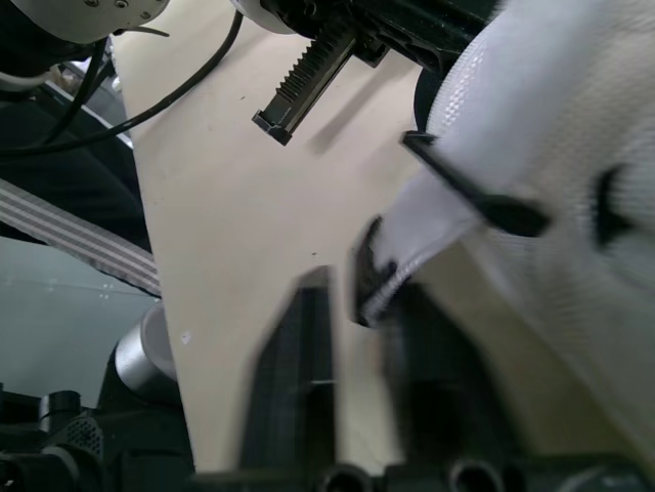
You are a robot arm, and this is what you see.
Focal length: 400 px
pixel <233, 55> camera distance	0.24 m
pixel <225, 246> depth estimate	0.18 m
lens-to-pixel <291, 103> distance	0.13 m
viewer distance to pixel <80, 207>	0.70 m
